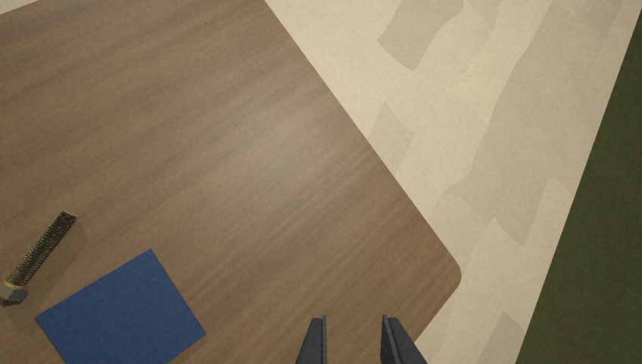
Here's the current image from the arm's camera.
the bolt forward separation from the jaw tips along the gripper's pointing direction:
5.7 cm
the tile forward separation from the jaw tips along the gripper's pointing direction:
6.1 cm
the tile lateral side relative to the gripper:
left
